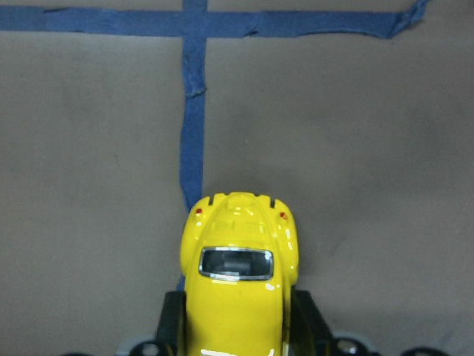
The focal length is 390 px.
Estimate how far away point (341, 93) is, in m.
0.157
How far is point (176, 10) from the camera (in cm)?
15.7
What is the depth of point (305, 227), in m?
0.167
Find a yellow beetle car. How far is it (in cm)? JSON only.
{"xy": [239, 245], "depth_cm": 14.3}
